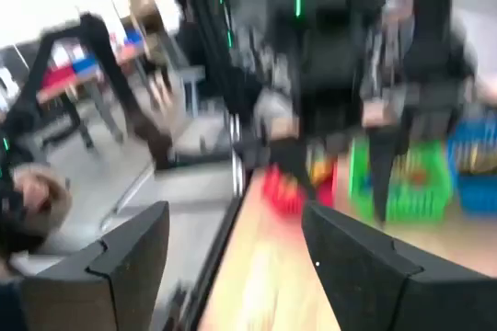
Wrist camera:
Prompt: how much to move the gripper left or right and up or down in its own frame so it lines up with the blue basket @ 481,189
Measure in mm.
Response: Go 305 mm right and 95 mm down.

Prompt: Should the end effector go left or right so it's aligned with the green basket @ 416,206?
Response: That's right.

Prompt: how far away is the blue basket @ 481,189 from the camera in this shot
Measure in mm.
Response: That's 347 mm.

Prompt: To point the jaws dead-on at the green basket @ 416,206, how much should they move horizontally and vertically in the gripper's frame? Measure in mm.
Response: Move 248 mm right and 127 mm down.

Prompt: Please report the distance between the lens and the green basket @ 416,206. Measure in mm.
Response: It's about 375 mm away.

